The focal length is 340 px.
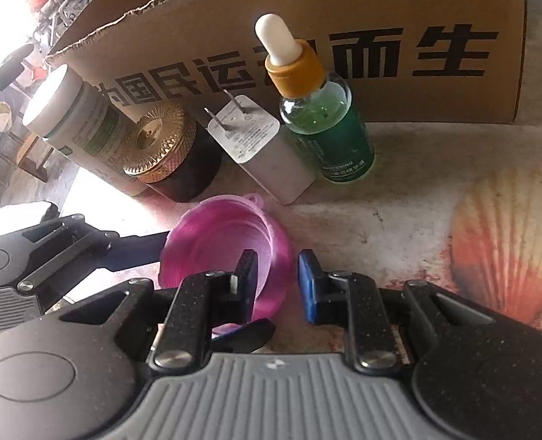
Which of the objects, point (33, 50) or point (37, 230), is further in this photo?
point (33, 50)

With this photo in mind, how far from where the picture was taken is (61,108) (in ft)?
0.616

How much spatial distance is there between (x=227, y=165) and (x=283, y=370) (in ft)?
0.634

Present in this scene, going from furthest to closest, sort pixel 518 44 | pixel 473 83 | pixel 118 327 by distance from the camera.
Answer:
1. pixel 473 83
2. pixel 518 44
3. pixel 118 327

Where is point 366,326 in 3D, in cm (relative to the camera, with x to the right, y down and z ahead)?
(2.0, 2.3, 7.2)

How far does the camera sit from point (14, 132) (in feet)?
5.891

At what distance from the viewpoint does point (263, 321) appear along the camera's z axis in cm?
15.4

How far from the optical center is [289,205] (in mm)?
200

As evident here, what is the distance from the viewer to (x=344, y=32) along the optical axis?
131 millimetres

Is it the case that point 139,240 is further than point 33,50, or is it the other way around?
point 33,50

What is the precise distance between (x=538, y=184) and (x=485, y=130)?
0.043 m

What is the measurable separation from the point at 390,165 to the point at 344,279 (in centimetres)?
10.2

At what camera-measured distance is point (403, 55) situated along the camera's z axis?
0.133 m

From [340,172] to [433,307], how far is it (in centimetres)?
11.0

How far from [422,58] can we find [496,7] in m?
0.045

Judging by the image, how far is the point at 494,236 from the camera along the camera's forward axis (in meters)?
0.140

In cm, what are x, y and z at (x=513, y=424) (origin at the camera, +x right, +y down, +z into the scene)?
(3.7, 3.4, 3.7)

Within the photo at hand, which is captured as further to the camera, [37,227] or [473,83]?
[37,227]

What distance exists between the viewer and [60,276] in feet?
0.496

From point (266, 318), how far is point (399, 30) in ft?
0.458

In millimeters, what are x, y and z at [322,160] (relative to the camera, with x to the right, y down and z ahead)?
(25, -29, 168)

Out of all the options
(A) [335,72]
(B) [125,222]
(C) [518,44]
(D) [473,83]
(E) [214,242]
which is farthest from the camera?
(B) [125,222]

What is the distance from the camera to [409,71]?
0.466ft
